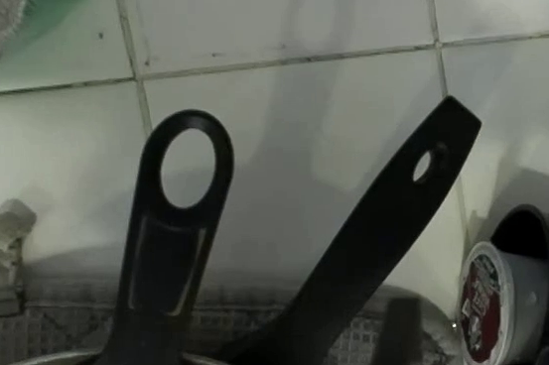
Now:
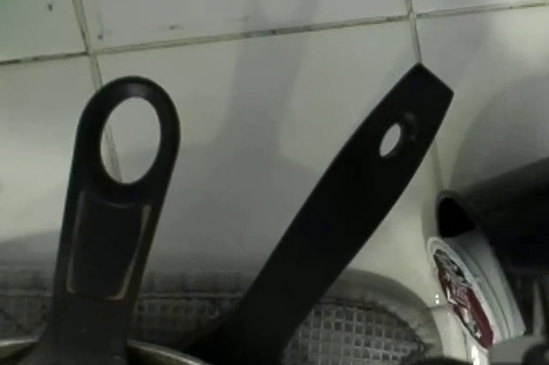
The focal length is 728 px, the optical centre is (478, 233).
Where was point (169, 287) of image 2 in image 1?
[208, 299]
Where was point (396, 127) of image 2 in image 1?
[428, 155]
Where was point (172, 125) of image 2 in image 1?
[226, 155]
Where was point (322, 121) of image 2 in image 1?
[352, 144]
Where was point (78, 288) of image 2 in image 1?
[139, 304]
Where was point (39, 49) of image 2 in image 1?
[90, 75]
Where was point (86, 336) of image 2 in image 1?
[145, 349]
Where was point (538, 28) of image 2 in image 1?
out of view
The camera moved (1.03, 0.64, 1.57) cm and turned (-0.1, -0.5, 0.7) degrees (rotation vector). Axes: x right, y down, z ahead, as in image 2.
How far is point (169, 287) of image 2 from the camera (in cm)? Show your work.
In image 1: (208, 299)
Lens distortion: small
Corrected for the turn = (208, 299) rotated by (0.1, 0.5, -0.7) degrees = (216, 301)
Shift in x = 216 - 169 = 47 px
Pixels from centre = 216 - 478 = -262 px
Depth = (focal length × move right - pixels from centre × move ahead) / shift = (728 × 1.03 - (-262) × 1.57) / 47 = (749.84 - (-411.34)) / 47 = 1161.18 / 47 = 24.7 cm
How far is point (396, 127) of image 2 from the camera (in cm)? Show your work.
In image 1: (428, 155)
Lens distortion: small
Corrected for the turn = (428, 155) rotated by (0.1, 0.5, -0.7) degrees = (433, 154)
Shift in x = 433 - 396 = 37 px
Pixels from centre = 433 - 478 = -45 px
Depth = (focal length × move right - pixels from centre × move ahead) / shift = (728 × 1.03 - (-45) × 1.57) / 37 = (749.84 - (-70.65)) / 37 = 820.49 / 37 = 22.2 cm
